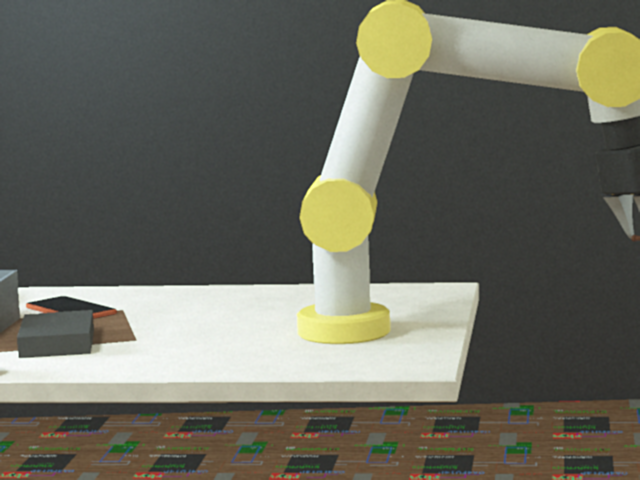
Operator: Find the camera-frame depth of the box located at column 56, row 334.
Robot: 2.4 m
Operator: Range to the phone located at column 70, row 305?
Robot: 2.7 m
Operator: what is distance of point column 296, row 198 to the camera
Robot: 5.0 m
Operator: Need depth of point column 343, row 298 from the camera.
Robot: 2.4 m
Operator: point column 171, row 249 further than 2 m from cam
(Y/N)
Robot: Y
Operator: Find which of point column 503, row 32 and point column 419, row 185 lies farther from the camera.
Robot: point column 419, row 185
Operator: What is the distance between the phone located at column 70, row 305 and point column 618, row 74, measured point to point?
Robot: 0.9 m
